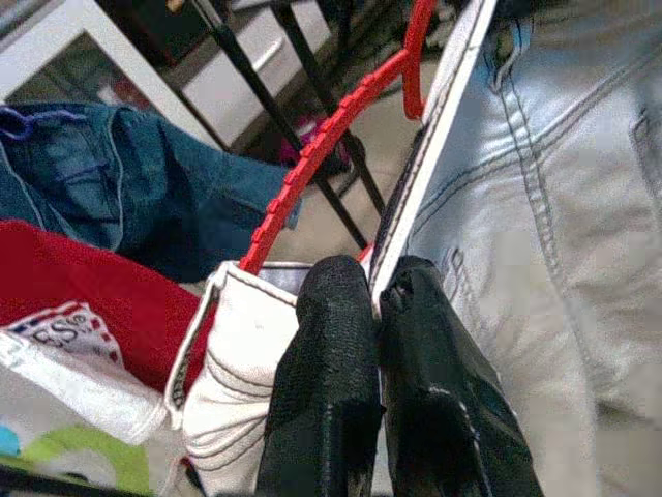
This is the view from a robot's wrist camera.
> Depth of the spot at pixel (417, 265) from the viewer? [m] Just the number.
0.086
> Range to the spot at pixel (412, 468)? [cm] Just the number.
6.5
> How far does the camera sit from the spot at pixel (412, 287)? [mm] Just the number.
79
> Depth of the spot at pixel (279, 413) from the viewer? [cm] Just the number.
6.3
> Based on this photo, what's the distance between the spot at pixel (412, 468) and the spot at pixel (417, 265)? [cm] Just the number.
3.7
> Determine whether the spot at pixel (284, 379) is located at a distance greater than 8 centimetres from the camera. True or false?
False
